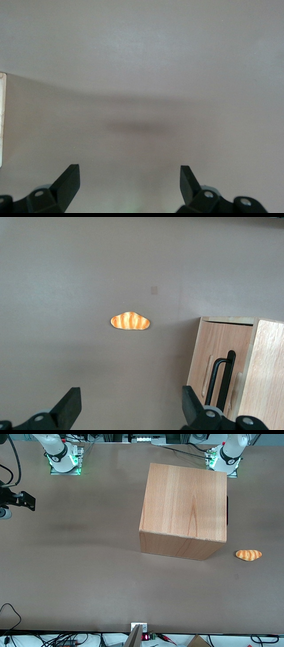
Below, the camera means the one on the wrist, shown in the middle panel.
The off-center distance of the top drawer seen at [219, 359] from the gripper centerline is 18 centimetres to the right.
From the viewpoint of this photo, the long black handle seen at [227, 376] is 37 centimetres away.
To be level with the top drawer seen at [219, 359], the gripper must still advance 20 centimetres.
